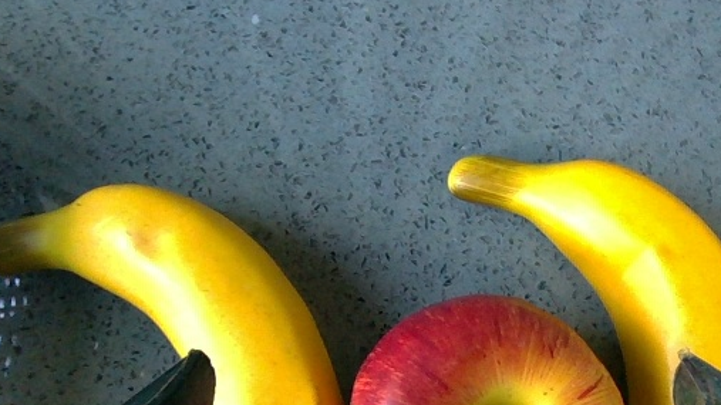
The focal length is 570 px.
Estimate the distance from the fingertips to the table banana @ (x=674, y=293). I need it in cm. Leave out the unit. 10.0
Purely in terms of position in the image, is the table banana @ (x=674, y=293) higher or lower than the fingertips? higher
